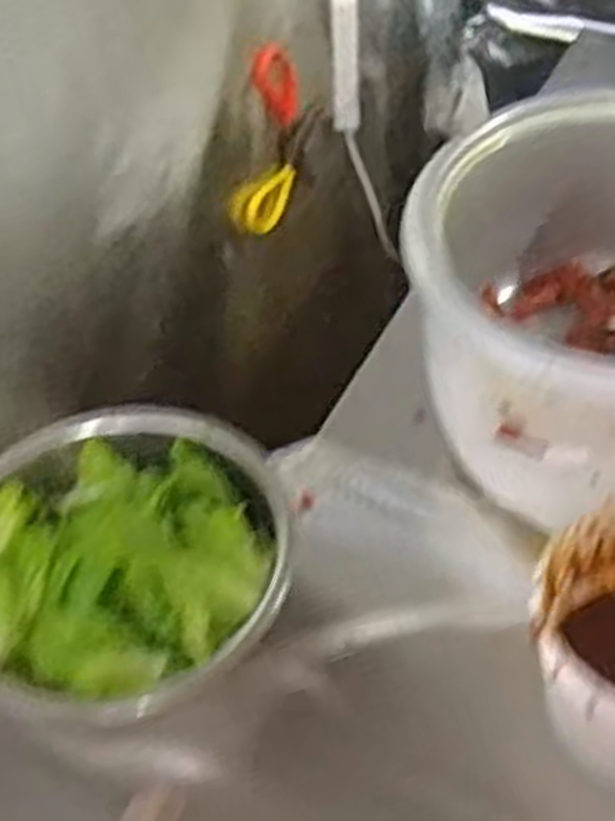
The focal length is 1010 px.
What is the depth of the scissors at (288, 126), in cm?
110.1
